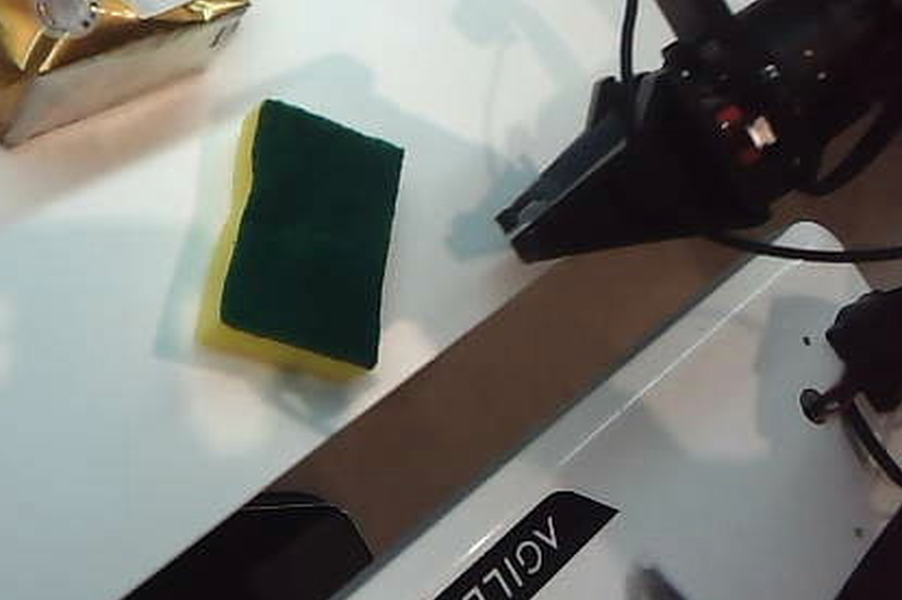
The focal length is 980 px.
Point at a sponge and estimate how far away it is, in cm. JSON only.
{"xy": [294, 288], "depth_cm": 39.2}
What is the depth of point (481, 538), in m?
0.43
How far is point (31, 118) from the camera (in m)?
0.37
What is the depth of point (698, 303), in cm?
55.0
